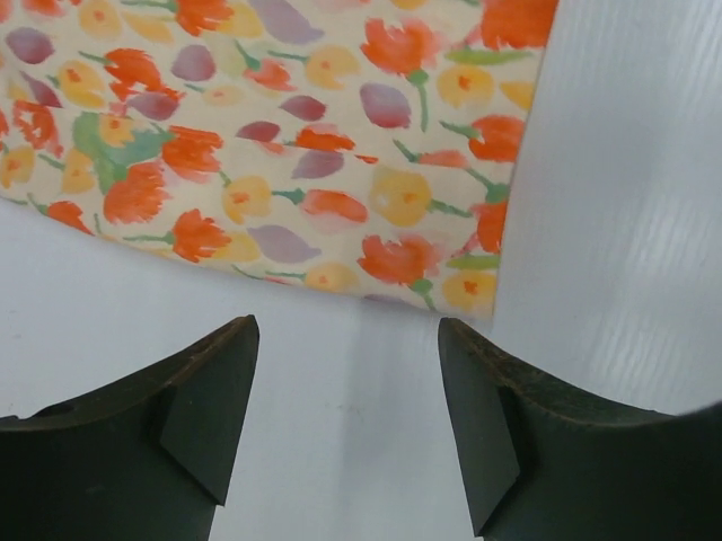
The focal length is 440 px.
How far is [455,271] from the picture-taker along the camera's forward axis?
0.209 meters

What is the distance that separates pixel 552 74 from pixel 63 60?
280 mm

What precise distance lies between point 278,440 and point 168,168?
17.8cm

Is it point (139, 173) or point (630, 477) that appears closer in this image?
point (630, 477)

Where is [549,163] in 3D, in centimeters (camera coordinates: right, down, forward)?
(8.8, -5.4, 20.8)

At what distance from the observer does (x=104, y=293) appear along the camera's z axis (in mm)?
306

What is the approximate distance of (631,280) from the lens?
20.6 centimetres

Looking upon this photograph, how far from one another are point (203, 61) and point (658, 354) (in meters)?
0.286

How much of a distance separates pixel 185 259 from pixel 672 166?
0.816ft

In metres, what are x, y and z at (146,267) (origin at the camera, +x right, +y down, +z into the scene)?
(-0.145, -0.006, 0.291)

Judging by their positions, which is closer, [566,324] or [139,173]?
[566,324]

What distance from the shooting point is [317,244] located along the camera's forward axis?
229 millimetres

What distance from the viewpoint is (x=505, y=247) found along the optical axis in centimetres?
22.1

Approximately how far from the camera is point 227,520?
1.002 ft

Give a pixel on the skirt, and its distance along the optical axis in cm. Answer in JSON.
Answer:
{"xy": [283, 148], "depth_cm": 24.2}

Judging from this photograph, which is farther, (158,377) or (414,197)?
(414,197)

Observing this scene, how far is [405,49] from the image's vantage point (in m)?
0.218

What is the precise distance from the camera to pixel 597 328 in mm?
214
